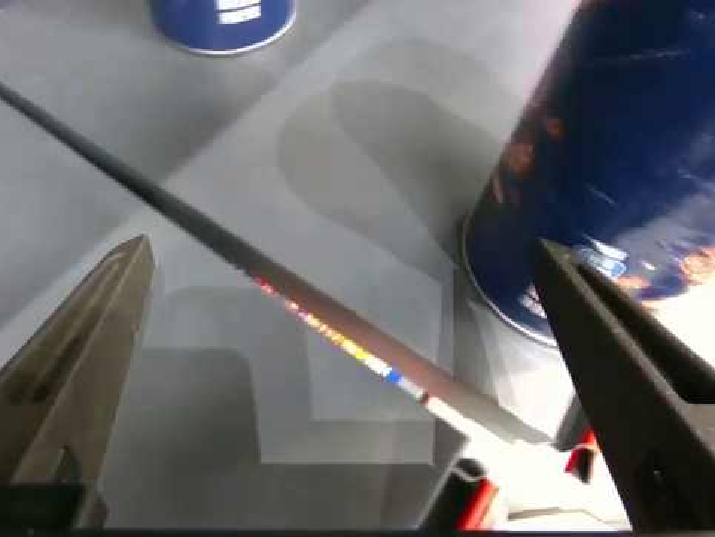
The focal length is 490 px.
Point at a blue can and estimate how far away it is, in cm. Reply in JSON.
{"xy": [213, 27], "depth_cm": 20.7}
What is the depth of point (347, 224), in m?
0.18
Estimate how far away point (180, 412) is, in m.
0.14
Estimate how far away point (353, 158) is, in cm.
19.0
